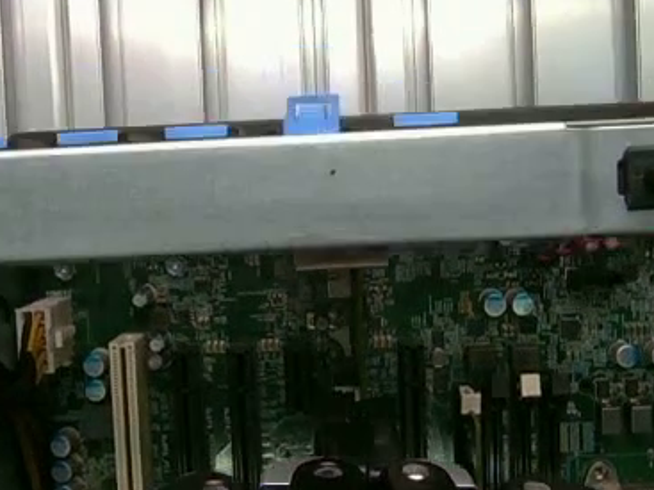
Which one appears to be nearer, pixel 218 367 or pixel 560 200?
pixel 560 200

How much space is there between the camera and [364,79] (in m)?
0.267

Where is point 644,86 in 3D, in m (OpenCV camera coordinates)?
(0.121, -0.060, 0.265)

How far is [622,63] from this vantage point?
265 millimetres

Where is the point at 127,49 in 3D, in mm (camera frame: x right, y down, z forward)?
(-78, -76, 267)

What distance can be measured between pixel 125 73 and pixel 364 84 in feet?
0.304

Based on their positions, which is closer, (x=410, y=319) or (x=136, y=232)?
(x=136, y=232)

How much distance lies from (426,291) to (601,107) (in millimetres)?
92

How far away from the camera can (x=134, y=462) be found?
0.254 meters

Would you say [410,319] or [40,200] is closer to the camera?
[40,200]

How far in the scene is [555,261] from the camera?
0.252 metres

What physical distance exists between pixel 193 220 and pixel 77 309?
6.79 inches

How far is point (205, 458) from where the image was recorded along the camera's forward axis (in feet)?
0.856

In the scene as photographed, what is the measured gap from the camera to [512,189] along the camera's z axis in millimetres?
103

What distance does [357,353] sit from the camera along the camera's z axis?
0.255 metres

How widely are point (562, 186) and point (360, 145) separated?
3.0 centimetres

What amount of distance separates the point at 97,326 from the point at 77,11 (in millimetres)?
122

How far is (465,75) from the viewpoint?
26.6 cm

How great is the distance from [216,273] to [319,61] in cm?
9.0

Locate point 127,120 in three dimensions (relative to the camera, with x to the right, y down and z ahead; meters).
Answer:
(-0.078, -0.049, 0.269)

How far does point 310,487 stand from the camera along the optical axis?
10.7 cm
